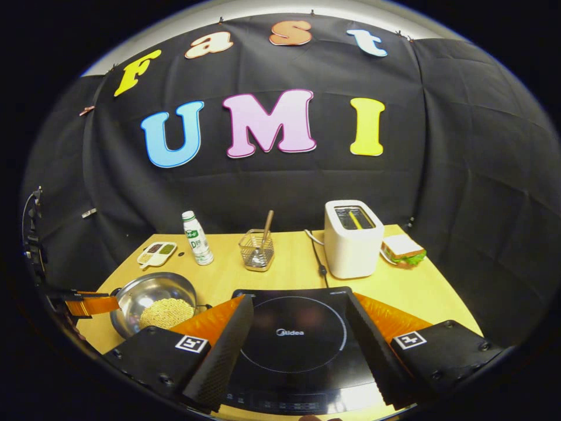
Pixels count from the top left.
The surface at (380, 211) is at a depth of 860 millimeters.
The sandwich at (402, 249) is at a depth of 457 millimeters.
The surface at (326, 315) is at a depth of 307 millimeters.
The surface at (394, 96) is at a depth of 620 millimeters.
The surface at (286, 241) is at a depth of 696 millimeters.
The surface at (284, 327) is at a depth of 293 millimeters.
